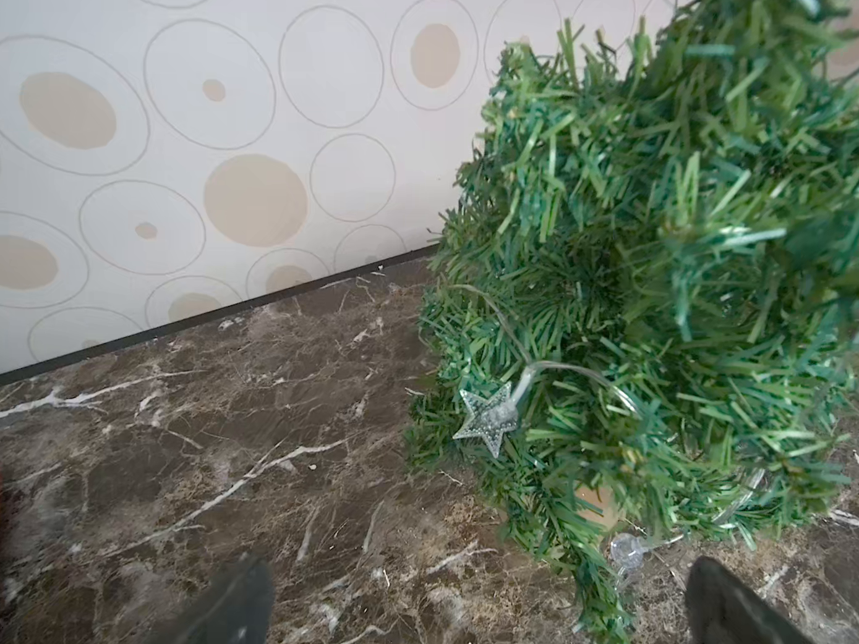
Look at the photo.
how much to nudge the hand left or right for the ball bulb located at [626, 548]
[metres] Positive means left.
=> -0.128
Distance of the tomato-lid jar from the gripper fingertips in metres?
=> Not found.
